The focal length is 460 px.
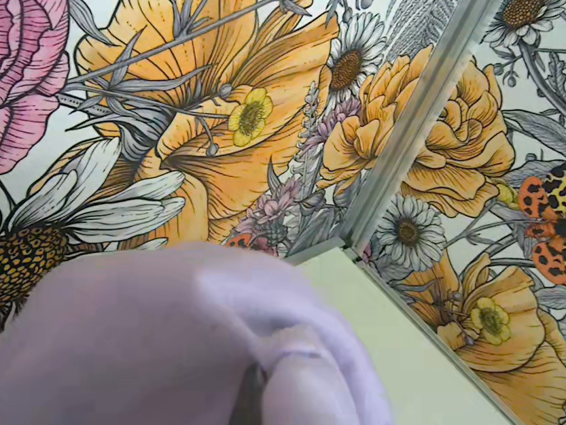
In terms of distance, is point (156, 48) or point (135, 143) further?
point (135, 143)

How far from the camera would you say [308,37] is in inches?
17.72

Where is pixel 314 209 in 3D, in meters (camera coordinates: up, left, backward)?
(0.008, -0.047, -0.720)

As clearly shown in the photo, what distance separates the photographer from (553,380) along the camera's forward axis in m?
0.685

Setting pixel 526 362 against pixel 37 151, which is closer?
pixel 37 151

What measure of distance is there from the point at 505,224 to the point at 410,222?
152mm

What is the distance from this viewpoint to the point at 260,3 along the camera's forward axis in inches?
15.05

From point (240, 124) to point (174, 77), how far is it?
108mm

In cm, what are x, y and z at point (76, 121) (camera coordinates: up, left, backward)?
(6.5, 15.7, -33.8)

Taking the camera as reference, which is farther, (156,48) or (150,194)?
(150,194)

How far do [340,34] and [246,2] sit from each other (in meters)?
0.149

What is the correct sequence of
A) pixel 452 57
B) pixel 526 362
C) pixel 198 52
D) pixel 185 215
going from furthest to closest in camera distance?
pixel 526 362, pixel 452 57, pixel 185 215, pixel 198 52

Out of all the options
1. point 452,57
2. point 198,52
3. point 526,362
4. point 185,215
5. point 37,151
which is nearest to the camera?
point 37,151

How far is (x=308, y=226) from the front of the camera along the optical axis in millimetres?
739

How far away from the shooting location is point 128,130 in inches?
14.79

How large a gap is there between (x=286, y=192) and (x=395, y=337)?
252mm

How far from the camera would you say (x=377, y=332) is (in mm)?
678

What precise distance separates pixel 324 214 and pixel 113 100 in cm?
46.1

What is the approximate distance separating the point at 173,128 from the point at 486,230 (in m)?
0.503

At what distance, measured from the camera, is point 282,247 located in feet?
2.363

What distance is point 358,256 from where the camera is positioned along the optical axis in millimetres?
820

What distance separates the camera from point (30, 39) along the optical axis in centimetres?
27.8

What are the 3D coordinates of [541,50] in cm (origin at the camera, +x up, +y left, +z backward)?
(20.2, -34.2, -58.8)
